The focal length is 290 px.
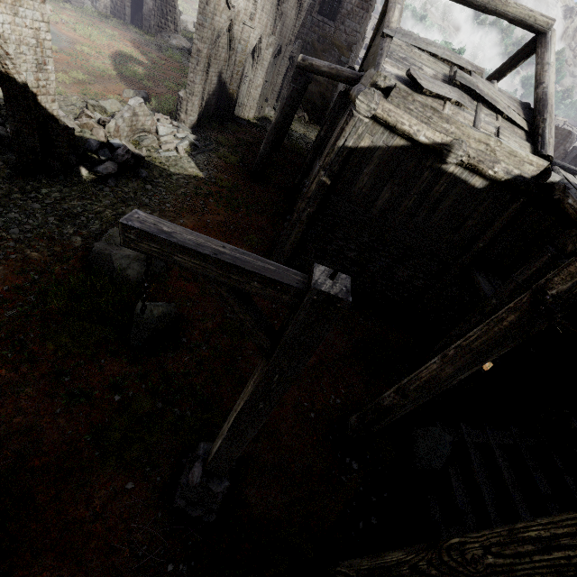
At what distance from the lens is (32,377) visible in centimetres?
488

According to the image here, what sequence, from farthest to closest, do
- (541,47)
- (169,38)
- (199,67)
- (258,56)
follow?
(169,38) > (258,56) > (199,67) > (541,47)

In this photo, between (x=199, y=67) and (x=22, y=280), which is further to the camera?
(x=199, y=67)

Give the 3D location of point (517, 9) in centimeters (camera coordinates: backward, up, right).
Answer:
(-861, 833, 685)

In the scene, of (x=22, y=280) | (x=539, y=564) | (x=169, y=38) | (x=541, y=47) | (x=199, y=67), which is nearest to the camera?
(x=539, y=564)

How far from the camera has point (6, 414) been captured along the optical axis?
452 cm

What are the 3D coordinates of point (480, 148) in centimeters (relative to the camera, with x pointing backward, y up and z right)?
(-721, 350, 481)

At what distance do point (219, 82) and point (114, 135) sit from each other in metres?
7.61

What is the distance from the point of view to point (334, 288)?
1897 mm

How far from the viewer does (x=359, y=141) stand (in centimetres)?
749

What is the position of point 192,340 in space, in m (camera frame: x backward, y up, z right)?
(-6.59, -1.18, -2.19)

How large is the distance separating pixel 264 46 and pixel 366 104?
50.3 feet

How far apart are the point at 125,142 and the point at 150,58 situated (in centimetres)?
1741

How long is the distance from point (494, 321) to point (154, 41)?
3467cm

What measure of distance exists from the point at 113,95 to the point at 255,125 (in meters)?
8.10

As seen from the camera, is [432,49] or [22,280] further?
[432,49]

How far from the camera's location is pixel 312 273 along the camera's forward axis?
1972 mm

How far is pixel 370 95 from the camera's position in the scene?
684 cm

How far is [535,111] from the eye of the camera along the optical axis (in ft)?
25.9

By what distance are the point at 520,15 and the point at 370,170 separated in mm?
6926

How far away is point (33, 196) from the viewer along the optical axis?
7613 mm

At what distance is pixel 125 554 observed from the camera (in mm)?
4020
